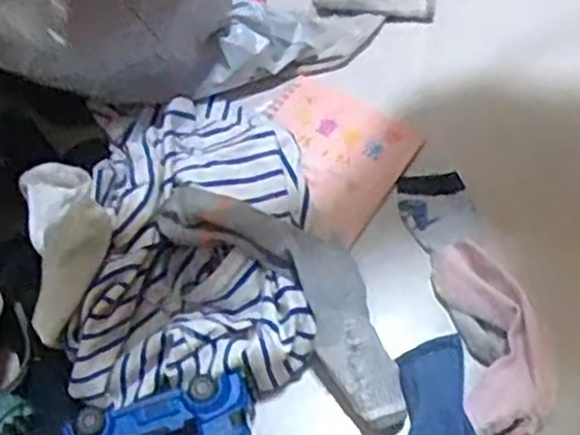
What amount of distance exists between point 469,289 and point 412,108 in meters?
0.191

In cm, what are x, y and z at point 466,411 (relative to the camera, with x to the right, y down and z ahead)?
(12.3, 13.6, 53.3)

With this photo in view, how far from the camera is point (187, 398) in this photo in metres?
0.518

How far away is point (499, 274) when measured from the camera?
569 mm

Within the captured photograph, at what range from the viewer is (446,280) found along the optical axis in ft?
1.949

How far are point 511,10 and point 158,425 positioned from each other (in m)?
0.510

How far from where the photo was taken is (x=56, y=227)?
534mm

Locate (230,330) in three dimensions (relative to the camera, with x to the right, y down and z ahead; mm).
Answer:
(-42, 81, 546)

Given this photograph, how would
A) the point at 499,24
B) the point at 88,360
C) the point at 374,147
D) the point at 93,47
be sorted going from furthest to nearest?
the point at 499,24 → the point at 374,147 → the point at 93,47 → the point at 88,360

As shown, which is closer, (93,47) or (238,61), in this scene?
(93,47)

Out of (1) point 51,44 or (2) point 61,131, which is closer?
(1) point 51,44

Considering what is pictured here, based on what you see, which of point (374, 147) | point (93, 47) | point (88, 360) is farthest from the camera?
point (374, 147)

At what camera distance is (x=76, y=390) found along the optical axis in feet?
1.783

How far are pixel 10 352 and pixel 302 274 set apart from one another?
0.235 meters

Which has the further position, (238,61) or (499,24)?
(499,24)

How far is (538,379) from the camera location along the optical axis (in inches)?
20.91

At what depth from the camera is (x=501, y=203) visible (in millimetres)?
667

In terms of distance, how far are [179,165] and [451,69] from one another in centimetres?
27.7

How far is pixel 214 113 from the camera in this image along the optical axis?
69.3 centimetres

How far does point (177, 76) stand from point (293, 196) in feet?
0.507

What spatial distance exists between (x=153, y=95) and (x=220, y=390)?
28.4 centimetres

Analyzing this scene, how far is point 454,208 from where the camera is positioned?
0.628 m

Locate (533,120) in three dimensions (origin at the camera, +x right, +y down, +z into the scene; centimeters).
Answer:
(23.2, -9.2, 72.5)
